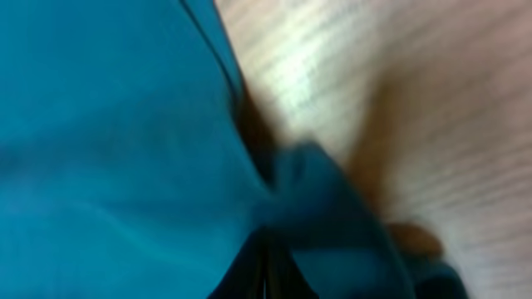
### Before grasping the blue fabric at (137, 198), does the gripper need to go left?
[1] Yes
[2] No
1

